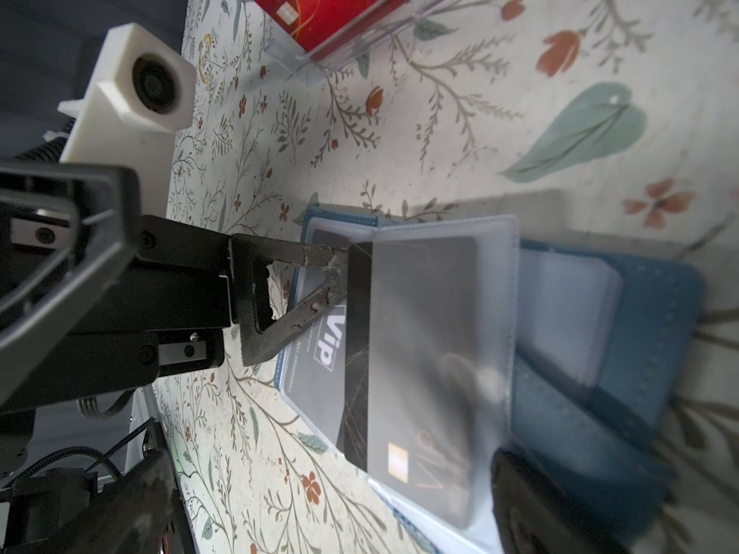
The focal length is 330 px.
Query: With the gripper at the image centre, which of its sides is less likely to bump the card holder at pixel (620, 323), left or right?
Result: left
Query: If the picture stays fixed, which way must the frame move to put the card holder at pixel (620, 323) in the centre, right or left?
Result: right
